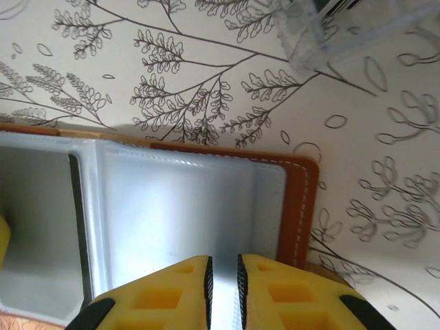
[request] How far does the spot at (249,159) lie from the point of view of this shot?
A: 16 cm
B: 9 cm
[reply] B
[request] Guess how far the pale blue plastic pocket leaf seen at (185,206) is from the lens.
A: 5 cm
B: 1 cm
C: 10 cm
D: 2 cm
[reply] C
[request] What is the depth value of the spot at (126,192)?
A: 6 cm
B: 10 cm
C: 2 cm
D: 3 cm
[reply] B
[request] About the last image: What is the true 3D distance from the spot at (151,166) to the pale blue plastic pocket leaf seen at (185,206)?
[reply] 2 cm
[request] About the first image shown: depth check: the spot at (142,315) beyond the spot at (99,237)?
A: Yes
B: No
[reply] B
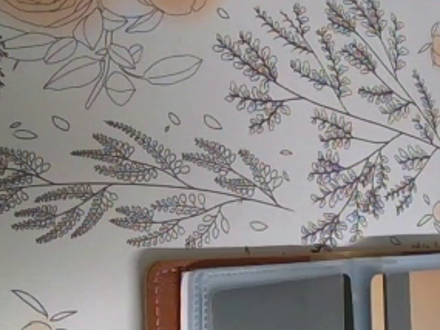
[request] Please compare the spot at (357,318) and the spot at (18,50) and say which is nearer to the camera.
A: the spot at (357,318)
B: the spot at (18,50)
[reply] B
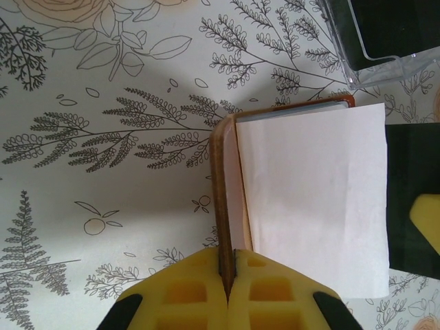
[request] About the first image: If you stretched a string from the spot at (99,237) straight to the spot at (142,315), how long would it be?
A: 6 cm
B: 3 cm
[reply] A
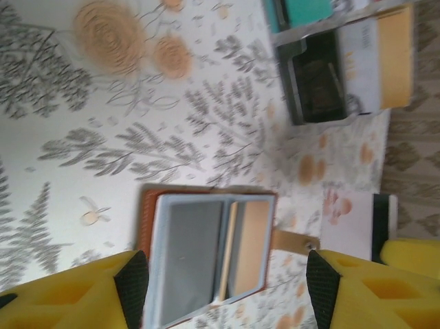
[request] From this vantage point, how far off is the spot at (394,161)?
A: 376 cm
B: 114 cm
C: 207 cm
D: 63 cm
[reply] D
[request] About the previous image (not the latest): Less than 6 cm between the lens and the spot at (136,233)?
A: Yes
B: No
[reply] B
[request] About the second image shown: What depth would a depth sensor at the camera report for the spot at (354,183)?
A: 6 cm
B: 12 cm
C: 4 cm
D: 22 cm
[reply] D
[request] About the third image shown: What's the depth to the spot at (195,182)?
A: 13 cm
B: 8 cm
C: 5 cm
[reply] A
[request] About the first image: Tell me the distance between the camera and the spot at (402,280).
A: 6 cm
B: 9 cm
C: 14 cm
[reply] B
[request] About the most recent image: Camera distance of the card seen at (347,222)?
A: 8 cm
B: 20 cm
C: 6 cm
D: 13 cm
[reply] B
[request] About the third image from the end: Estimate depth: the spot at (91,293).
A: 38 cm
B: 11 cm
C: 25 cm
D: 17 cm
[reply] D
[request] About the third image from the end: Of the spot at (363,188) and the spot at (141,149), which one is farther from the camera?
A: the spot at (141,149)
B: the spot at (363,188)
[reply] B
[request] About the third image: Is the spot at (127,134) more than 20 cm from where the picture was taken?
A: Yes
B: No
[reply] B
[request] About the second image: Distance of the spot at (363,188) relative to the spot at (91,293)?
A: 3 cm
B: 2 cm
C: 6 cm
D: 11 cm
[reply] D
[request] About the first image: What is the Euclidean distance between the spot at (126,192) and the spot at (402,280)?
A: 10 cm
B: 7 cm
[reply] A
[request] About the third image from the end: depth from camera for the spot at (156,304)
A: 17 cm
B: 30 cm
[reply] A
